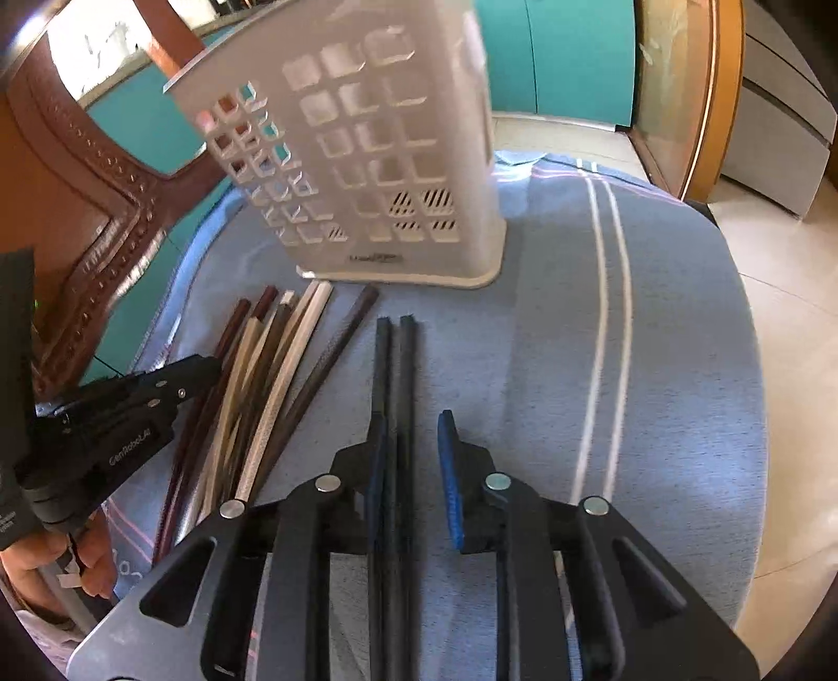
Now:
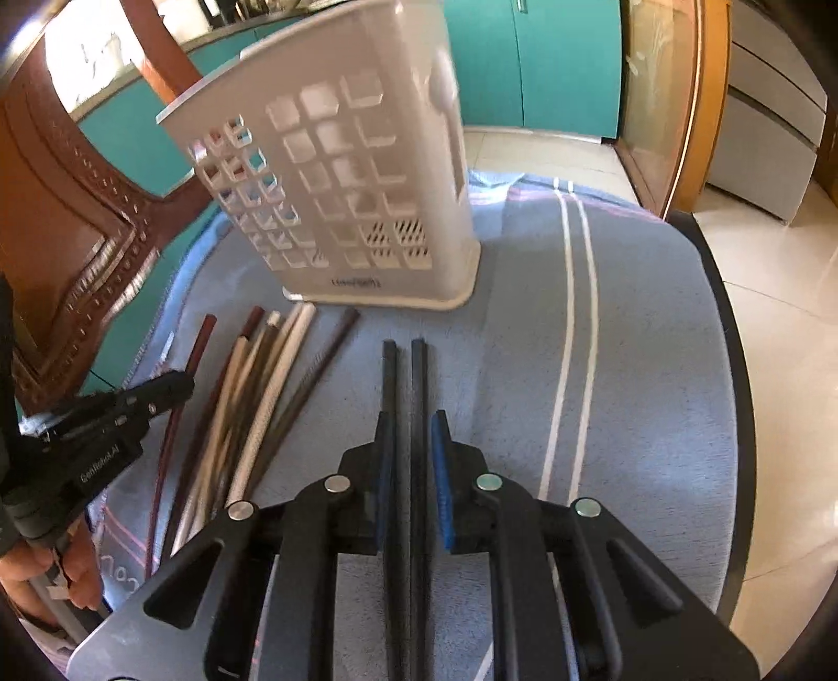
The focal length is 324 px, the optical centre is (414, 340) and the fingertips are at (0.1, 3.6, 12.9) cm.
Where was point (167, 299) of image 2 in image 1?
[175, 281]
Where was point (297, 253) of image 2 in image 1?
[313, 227]
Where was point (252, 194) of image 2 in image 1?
[265, 164]
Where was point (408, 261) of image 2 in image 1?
[434, 234]
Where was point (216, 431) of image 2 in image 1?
[223, 419]
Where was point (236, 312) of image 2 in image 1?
[246, 294]
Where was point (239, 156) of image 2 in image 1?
[251, 124]
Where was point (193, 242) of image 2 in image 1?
[201, 222]
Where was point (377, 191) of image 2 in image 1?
[404, 156]
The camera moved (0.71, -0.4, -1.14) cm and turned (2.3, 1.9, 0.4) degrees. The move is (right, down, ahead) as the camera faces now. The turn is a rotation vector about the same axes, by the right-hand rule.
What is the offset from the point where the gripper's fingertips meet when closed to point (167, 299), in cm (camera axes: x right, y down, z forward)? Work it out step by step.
Same point in image 1: (175, 281)
Lens distortion: too large to triangulate
Estimated depth ≈ 22.5 cm
Right of the camera ≈ -22.0 cm
Down from the camera ≈ -3.6 cm
From the fingertips = (right, down, depth) − fingertips = (-22.0, -3.6, 22.5) − (0.1, 3.6, 12.9) = (-22.1, -7.2, 9.6) cm
Between the fingers? no
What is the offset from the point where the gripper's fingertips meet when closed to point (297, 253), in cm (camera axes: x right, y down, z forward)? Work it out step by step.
Same point in image 1: (313, 227)
Lens distortion: too large to triangulate
Estimated depth ≈ 17.2 cm
Right of the camera ≈ -6.7 cm
Down from the camera ≈ -4.9 cm
From the fingertips = (right, down, depth) − fingertips = (-6.7, -4.9, 17.2) − (0.1, 3.6, 12.9) = (-6.8, -8.5, 4.3) cm
Between the fingers? no
